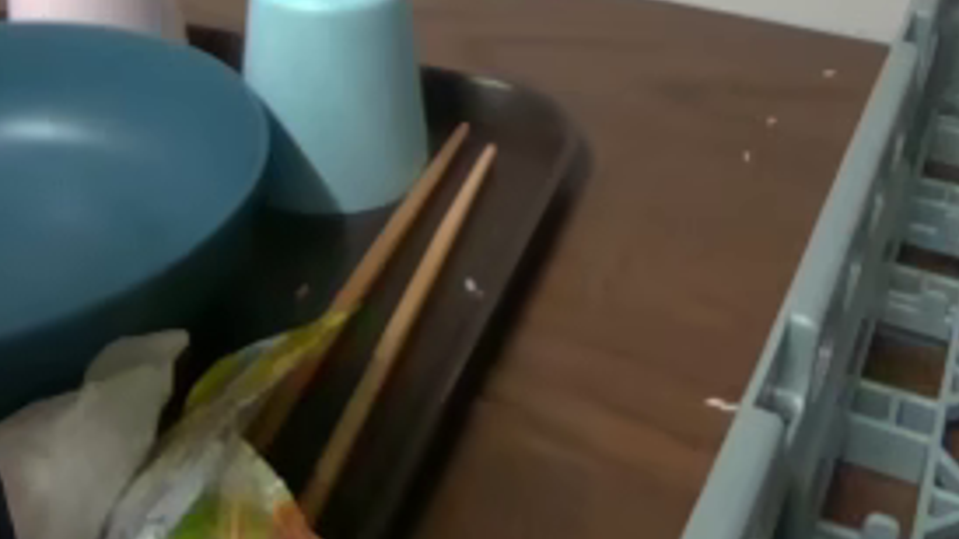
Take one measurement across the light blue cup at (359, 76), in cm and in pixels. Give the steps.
Actual size: about 5.8 cm
Edge pixels: (257, 91), (416, 68)
Apparent size = sqrt((416 - 257)^2 + (91 - 68)^2) = 161 px
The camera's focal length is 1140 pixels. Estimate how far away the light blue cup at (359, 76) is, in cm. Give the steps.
Distance = focal length * actual size / apparent size = 1140 * 5.8 / 161 = 41.1 cm
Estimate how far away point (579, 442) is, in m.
0.341
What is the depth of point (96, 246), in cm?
39.8
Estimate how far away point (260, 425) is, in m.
0.312
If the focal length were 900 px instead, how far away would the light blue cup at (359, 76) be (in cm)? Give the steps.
Distance = focal length * actual size / apparent size = 900 * 5.8 / 161 = 32.4 cm
